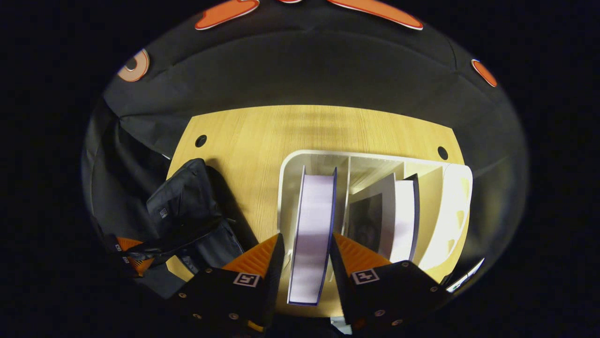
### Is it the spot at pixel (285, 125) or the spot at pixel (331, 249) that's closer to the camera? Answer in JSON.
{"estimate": "spot at pixel (331, 249)"}

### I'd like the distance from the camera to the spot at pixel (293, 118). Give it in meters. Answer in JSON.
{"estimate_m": 0.425}

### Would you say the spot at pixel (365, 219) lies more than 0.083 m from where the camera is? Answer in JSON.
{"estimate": true}

